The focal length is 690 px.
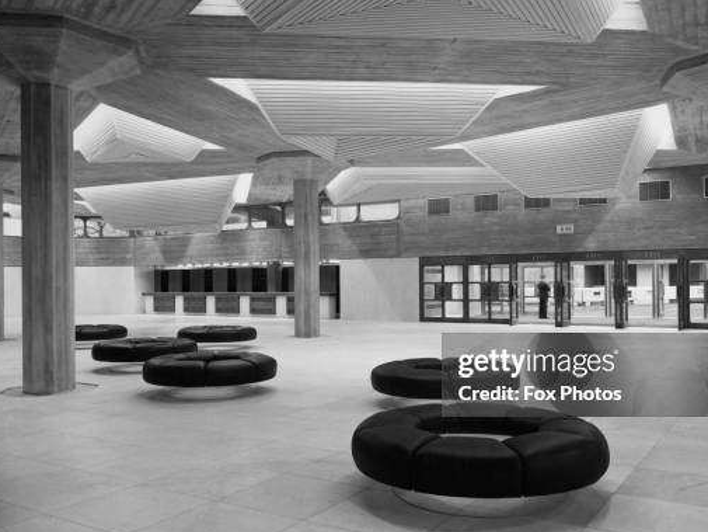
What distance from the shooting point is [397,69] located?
12.0 meters

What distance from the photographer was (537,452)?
15.1 ft

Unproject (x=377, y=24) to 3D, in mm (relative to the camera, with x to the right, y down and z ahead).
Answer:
(334, -3368, 9635)

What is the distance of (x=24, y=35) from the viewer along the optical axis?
9.27 meters

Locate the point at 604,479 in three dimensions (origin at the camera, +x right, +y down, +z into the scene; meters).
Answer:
(2.07, 1.75, 5.60)

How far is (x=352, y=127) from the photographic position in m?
14.4

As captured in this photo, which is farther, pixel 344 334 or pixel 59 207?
pixel 344 334

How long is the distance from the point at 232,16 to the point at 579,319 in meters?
19.2

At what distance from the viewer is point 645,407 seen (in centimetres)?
863

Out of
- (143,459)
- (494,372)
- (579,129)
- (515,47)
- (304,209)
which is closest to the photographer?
(143,459)

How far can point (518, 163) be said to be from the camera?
18.6 m

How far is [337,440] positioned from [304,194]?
1407cm

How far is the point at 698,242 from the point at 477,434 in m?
17.7

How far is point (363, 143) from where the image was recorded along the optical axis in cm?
1693

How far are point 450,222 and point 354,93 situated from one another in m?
12.6

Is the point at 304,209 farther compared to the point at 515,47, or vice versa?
the point at 304,209

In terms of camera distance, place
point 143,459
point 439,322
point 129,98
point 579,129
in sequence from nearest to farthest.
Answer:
point 143,459 < point 129,98 < point 579,129 < point 439,322

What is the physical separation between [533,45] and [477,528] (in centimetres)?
847

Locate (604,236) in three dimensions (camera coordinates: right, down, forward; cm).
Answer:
(828, -97, 2253)

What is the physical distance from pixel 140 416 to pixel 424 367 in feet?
12.6

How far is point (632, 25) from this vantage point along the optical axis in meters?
10.2

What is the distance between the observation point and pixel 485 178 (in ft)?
75.9
